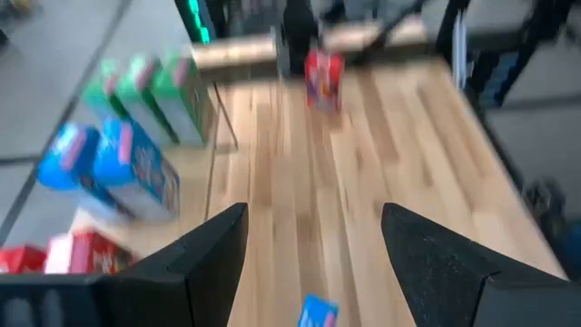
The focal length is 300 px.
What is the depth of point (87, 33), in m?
2.762
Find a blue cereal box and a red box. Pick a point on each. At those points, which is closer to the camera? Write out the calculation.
Blue cereal box: at (133, 171), depth ≈ 32.0 cm
Red box: at (83, 252), depth ≈ 25.7 cm
Compare the depths: 25.7 < 32.0
Answer: red box
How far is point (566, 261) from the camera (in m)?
0.459
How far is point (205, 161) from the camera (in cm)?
45.9
